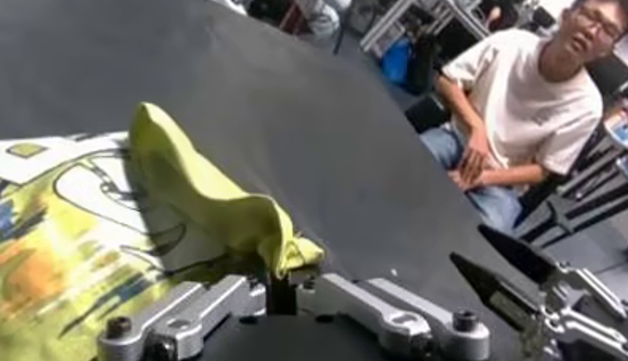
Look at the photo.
Q: Depth to the seated person at pixel (527, 88), please. Roughly is fine.
A: 161 centimetres
Q: Which is the closer of the two, point (24, 296) or point (89, 35)?
A: point (24, 296)
Q: If I drew a straight line from the seated person at pixel (527, 88) to point (102, 140), how long would it be? Roughly is fine.
A: 151 centimetres
Q: Quick one: how much further out is point (527, 310) than point (50, 302)? Roughly is fine.
A: 14 centimetres
Q: Seen from the camera, which is farther off, point (102, 140) or point (562, 134)?
A: point (562, 134)
Q: i need the depth for point (34, 164)
Roughly is fine.
A: 28 centimetres
Q: How far is point (24, 296) located from point (89, 35)? Roughly is fine.
A: 25 centimetres
